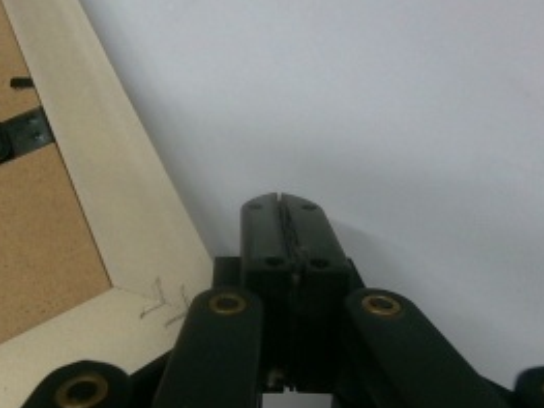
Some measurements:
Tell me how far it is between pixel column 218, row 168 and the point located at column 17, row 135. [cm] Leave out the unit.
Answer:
7.1
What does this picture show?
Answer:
It shows a black gripper with its jaws closed, beside the corner of a cream-edged brown board on a pale surface.
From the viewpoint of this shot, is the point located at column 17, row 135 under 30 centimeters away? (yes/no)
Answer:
yes
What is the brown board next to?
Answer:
The brown board is next to the cream border that runs around it.
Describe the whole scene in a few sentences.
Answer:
A closed black gripper reaches in from the bottom over a plain, pale surface. On the left is the corner of what looks like the back of a picture frame, with a cream border and a brown board inside it. Black fittings sit at the left edge of the view, and there are some pencil-like marks near the frame's corner.
